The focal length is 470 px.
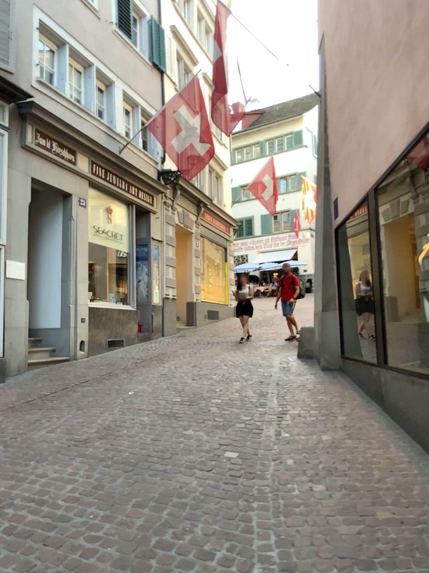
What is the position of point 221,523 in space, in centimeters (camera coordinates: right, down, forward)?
(4, 134, 260)

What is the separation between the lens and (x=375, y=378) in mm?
4836

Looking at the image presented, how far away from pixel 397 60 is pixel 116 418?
13.1 ft

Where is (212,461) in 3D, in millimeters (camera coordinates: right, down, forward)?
(-10, 1319, 3457)

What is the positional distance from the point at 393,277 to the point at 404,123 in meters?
1.50

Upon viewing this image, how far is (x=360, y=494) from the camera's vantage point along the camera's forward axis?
291 cm

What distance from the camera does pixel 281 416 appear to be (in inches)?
179

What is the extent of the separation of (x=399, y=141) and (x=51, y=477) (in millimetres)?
3707

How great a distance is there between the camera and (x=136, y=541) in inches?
94.8

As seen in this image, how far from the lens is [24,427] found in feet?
13.6

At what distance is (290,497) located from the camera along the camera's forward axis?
2.90 metres

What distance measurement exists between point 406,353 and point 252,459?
1844mm

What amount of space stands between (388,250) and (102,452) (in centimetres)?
324

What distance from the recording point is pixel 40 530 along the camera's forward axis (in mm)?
2461

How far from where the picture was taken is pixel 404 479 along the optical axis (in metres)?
3.10

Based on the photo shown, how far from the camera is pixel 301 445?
3.76 metres

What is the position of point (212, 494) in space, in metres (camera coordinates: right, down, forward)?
(-0.01, 1.33, 2.93)
